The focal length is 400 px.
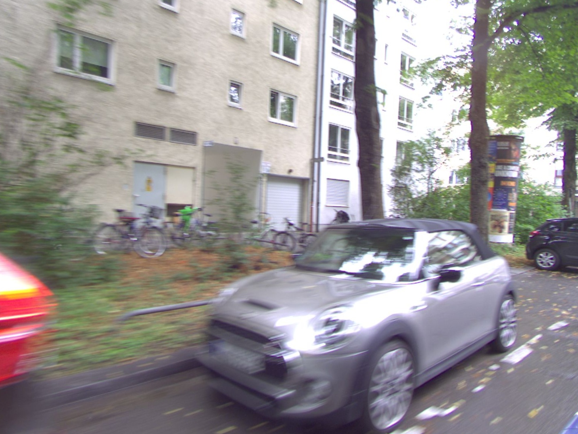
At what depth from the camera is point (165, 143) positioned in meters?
14.1

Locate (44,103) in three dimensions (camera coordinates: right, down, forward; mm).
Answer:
(-3783, -1689, 5990)

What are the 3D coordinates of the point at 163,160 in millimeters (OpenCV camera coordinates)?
(-4497, -1927, 14035)

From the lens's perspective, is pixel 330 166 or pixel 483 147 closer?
pixel 483 147

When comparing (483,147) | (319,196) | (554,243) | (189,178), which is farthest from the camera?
(319,196)

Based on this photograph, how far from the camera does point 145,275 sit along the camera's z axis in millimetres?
6487

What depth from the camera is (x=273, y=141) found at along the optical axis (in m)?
17.7

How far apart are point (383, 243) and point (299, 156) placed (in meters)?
14.4

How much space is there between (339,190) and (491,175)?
9106mm

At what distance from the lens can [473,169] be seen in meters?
13.1

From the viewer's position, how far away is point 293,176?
18.9 metres

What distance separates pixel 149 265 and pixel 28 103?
3.35 metres

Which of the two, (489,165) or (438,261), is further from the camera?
(489,165)

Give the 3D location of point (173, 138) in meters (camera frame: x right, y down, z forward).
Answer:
(-4.22, -2.75, 14.30)

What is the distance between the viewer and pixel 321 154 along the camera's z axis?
19887mm

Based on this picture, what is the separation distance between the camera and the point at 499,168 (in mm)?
14801

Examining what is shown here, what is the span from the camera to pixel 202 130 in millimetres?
15116

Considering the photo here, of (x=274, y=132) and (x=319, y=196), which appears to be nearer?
(x=274, y=132)

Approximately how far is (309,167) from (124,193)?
9194mm

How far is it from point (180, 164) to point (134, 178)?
5.95 ft

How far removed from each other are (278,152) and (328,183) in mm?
3795

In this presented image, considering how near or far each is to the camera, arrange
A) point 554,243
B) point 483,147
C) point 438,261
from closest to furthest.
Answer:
point 438,261 → point 554,243 → point 483,147

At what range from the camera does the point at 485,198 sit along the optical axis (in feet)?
42.2
